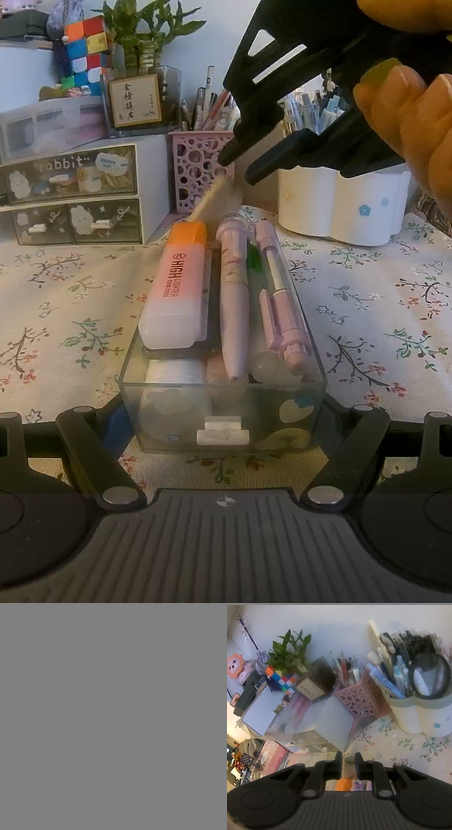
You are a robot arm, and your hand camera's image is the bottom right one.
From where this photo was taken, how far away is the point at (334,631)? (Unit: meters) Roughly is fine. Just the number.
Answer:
0.22
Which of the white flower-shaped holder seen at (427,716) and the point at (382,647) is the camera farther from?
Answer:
point at (382,647)
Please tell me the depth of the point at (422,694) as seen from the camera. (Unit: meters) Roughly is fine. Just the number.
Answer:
0.13
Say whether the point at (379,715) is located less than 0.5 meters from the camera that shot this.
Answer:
Yes.
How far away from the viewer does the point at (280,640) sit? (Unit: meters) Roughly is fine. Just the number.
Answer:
0.25
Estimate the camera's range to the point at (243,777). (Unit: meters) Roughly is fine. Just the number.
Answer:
1.10
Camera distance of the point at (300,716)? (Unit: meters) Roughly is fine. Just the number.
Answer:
0.30
